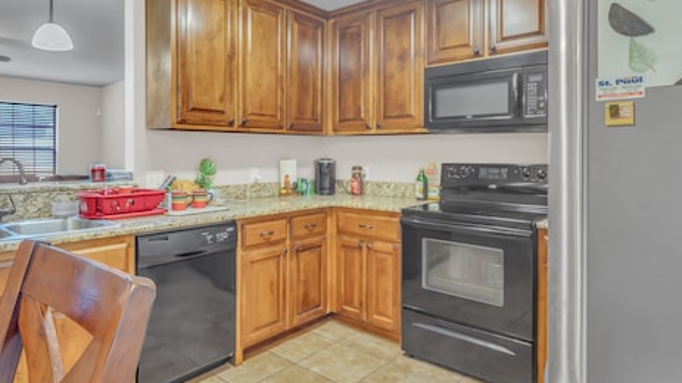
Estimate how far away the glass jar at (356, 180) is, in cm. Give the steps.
Edges: (357, 165), (357, 195)
Real size: about 25.1 cm
Size in the image = 195 - 165 = 30 px
Focal length: about 430 px
Distance from the camera = focal length * real size / size in the image = 430 * 25.1 / 30 = 359.8 cm
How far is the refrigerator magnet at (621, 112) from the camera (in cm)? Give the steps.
Edges: (604, 114), (635, 114)
Real size: about 6.8 cm
Size in the image = 635 - 604 = 31 px
Distance from the camera = focal length * real size / size in the image = 430 * 6.8 / 31 = 94.3 cm
